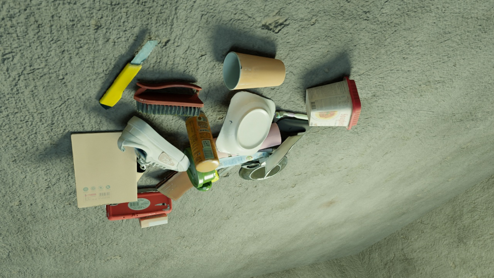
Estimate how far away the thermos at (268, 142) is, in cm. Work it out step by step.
Edge pixels: (216, 149), (280, 134)
Physical size across the line of sight ≈ 18.3 cm
Apparent size = sqrt((280 - 216)^2 + (149 - 134)^2) = 66 px
Focal length ≈ 350 px
Depth = focal length * physical size / apparent size = 350 * 18.3 / 66 = 97.0 cm
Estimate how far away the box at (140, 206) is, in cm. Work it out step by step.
Edge pixels: (106, 210), (172, 200)
Physical size across the line of sight ≈ 21.4 cm
Apparent size = sqrt((172 - 106)^2 + (210 - 200)^2) = 67 px
Depth = focal length * physical size / apparent size = 350 * 21.4 / 67 = 111.8 cm
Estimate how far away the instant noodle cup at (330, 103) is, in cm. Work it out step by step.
Edge pixels: (305, 103), (360, 103)
Physical size across the line of sight ≈ 14.5 cm
Apparent size = 360 - 305 = 55 px
Depth = focal length * physical size / apparent size = 350 * 14.5 / 55 = 92.3 cm
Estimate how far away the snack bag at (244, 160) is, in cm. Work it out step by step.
Edge pixels: (219, 163), (272, 152)
Physical size across the line of sight ≈ 16.2 cm
Apparent size = sqrt((272 - 219)^2 + (163 - 152)^2) = 54 px
Depth = focal length * physical size / apparent size = 350 * 16.2 / 54 = 105.0 cm
